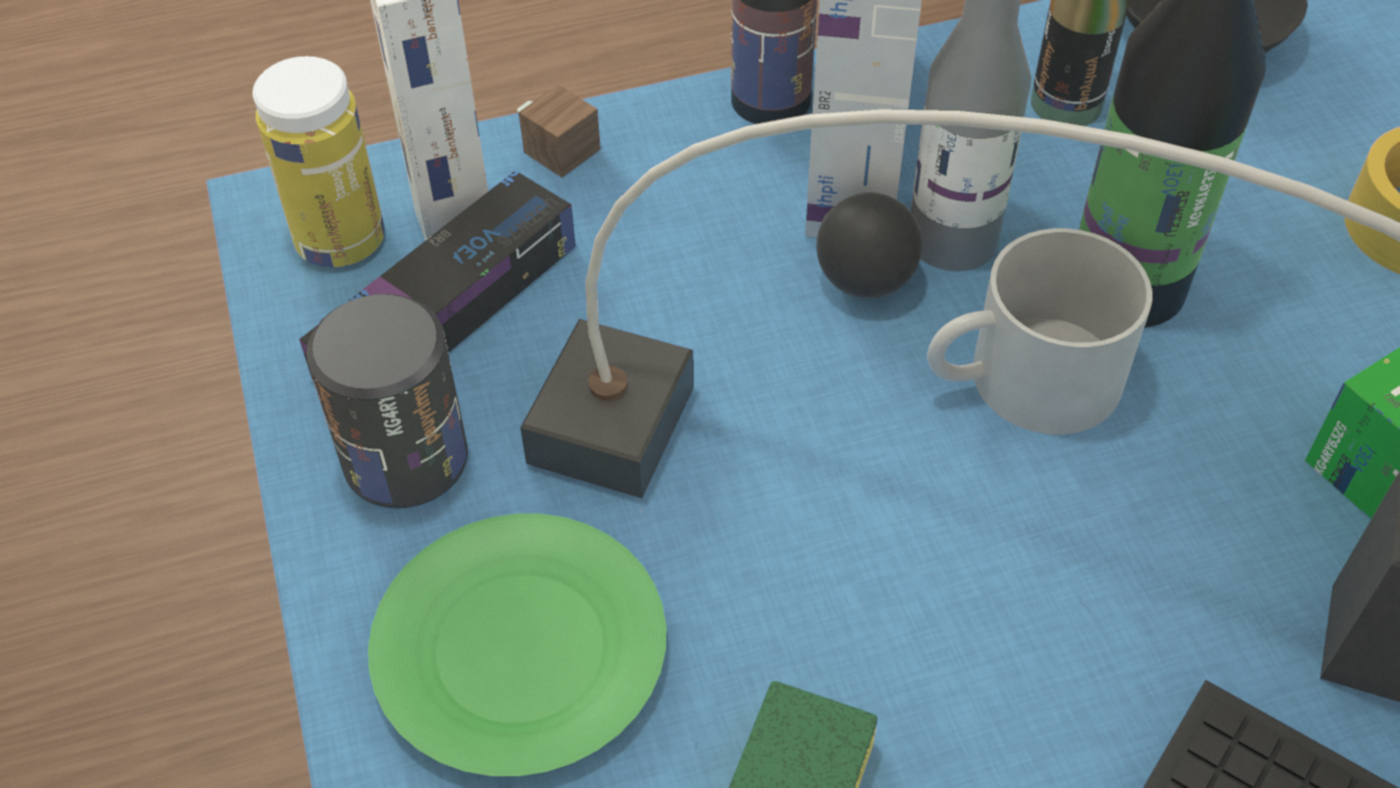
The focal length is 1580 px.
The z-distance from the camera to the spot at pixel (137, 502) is 73.8 inches.
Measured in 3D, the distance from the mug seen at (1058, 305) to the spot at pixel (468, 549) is 15.5 inches.
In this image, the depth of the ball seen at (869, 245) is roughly 37.8 inches.
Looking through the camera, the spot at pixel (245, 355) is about 38.8 inches away.
